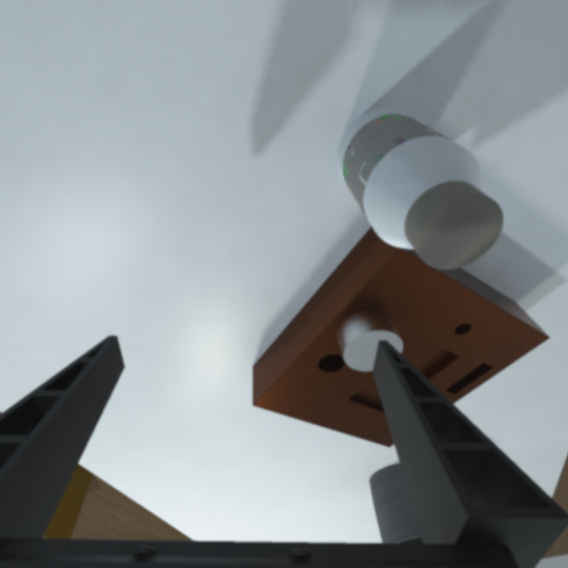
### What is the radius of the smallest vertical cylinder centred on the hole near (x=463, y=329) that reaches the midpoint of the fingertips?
15 centimeters

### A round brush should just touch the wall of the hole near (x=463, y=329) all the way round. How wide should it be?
1 centimeter

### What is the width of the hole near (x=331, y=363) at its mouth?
2 centimeters

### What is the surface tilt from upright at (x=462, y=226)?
90°

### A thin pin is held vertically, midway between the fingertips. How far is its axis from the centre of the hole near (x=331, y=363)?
10 centimeters

